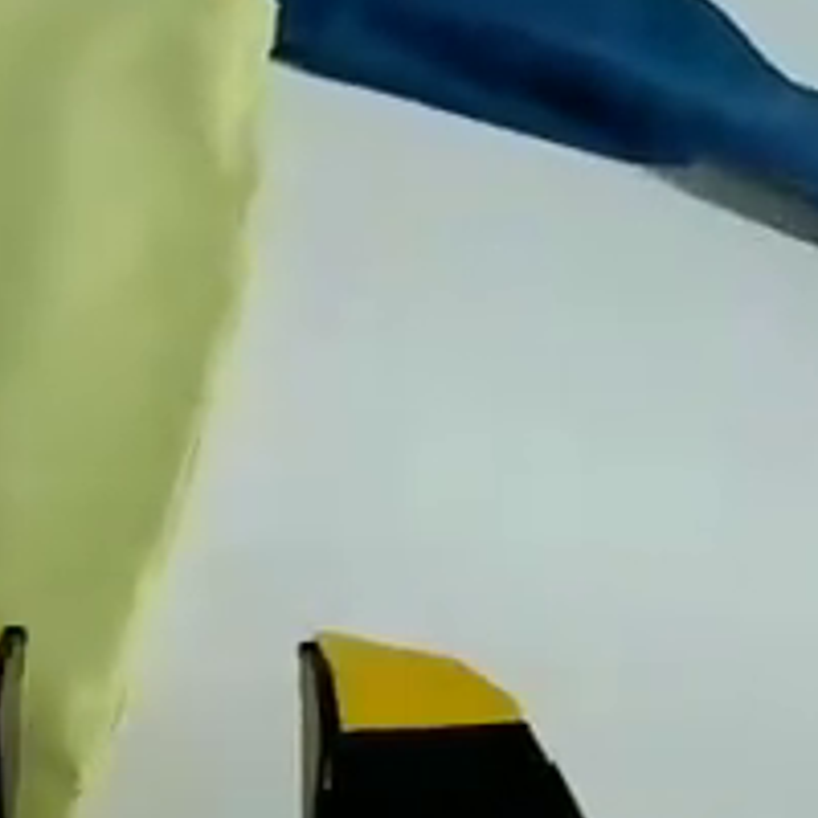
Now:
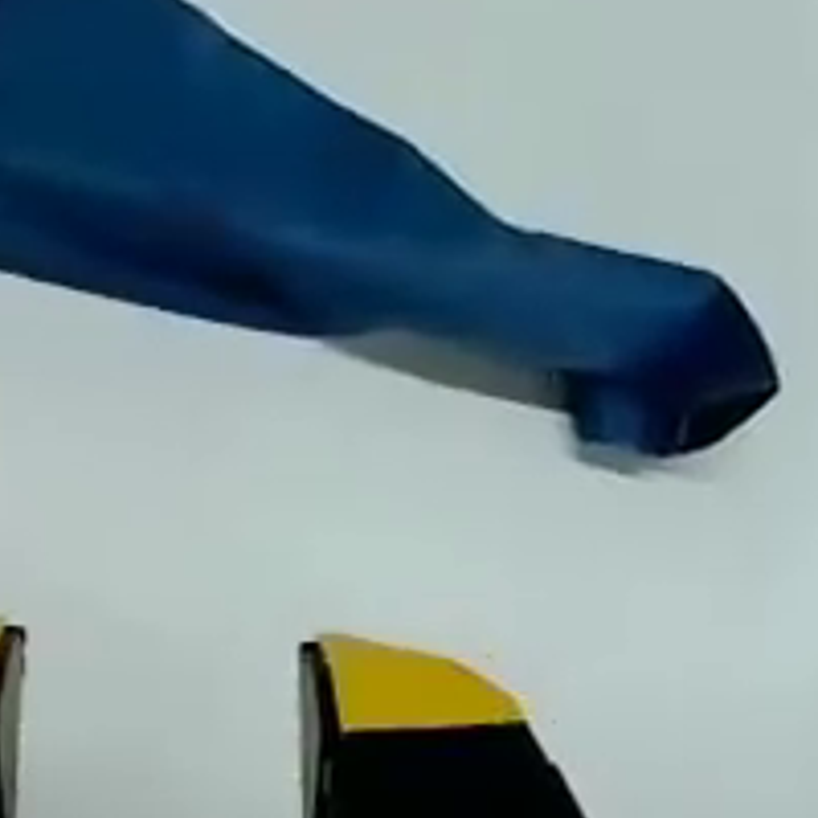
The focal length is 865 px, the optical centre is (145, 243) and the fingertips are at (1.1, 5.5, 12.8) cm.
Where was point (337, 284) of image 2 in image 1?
[660, 115]
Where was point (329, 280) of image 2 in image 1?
[653, 110]
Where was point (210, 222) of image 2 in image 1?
[546, 46]
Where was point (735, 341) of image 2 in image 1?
out of view
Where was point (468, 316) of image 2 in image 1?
[771, 158]
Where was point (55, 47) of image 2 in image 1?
out of view
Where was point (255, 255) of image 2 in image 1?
[588, 80]
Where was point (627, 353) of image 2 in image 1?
out of view
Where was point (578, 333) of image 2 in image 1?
out of view
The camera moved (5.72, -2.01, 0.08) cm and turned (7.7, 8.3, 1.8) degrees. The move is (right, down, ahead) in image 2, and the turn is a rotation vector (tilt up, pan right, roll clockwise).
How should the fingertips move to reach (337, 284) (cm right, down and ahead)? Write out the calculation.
Same point in image 1: (660, 115)
Lens distortion: too large to triangulate
Depth ≈ 21.5 cm
Right of the camera = (x - centre x) * depth / focal length = (337 - 145) * 21.5 / 865 = 4.8 cm
Down from the camera = (y - centre y) * depth / focal length = (284 - 243) * 21.5 / 865 = 1.0 cm
From the fingertips = (right, down, depth) - fingertips = (4.8, 1.0, 21.5) - (1.1, 5.5, 12.8) = (3.7, -4.5, 8.7) cm
Between the fingers? no
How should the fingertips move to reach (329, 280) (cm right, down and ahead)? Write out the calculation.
Same point in image 1: (653, 110)
Lens distortion: too large to triangulate
Depth ≈ 21.5 cm
Right of the camera = (x - centre x) * depth / focal length = (329 - 145) * 21.5 / 865 = 4.6 cm
Down from the camera = (y - centre y) * depth / focal length = (280 - 243) * 21.5 / 865 = 0.9 cm
From the fingertips = (right, down, depth) - fingertips = (4.6, 0.9, 21.5) - (1.1, 5.5, 12.8) = (3.5, -4.6, 8.7) cm
Between the fingers? no
